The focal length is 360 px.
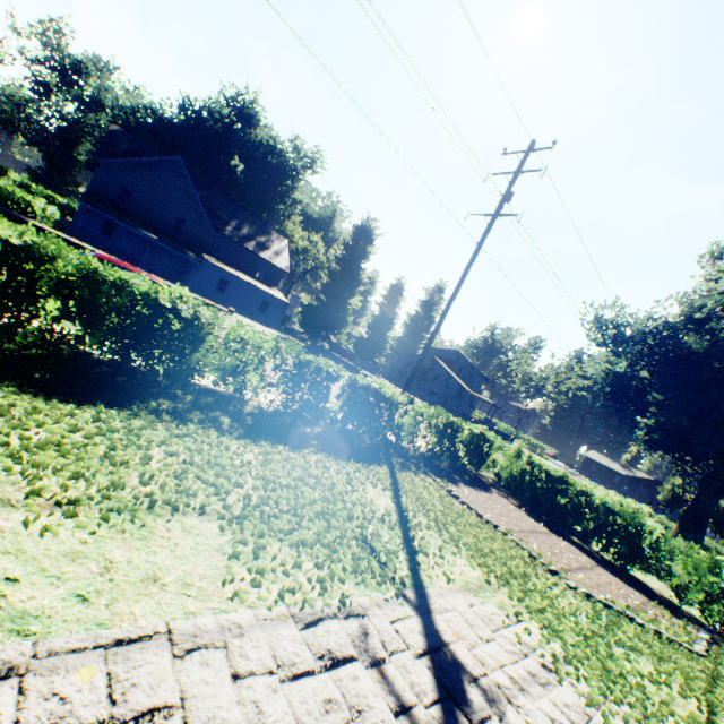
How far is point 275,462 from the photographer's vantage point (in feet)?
20.7

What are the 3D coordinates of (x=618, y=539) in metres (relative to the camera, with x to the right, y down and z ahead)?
(8.08, 5.59, 11.42)

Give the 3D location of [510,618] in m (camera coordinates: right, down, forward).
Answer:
(2.14, 3.68, 5.20)

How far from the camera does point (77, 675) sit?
2105 millimetres

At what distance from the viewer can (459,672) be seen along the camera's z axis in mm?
3666

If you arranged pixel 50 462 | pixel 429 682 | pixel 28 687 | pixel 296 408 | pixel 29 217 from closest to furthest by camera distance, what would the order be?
1. pixel 28 687
2. pixel 429 682
3. pixel 50 462
4. pixel 296 408
5. pixel 29 217

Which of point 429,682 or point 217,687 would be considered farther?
point 429,682

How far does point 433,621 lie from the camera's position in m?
4.25

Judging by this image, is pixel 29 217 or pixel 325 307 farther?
pixel 325 307

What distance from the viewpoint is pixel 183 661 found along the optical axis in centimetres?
248

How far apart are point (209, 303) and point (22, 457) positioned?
20.5m

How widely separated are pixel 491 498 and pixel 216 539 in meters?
10.7

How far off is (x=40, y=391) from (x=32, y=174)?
85338 mm

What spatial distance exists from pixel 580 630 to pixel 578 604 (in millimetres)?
1260

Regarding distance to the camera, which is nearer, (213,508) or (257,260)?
(213,508)

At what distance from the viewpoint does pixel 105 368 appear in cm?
652

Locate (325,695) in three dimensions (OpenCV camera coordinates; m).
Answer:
(-0.28, 2.52, 2.74)

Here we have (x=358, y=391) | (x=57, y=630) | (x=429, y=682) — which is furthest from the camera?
(x=358, y=391)

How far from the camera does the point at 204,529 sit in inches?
151

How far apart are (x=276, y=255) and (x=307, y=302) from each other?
10.4m

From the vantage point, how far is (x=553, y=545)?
10.3 m

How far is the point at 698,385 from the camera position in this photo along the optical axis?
19.7 meters

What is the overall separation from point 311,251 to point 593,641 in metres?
54.2
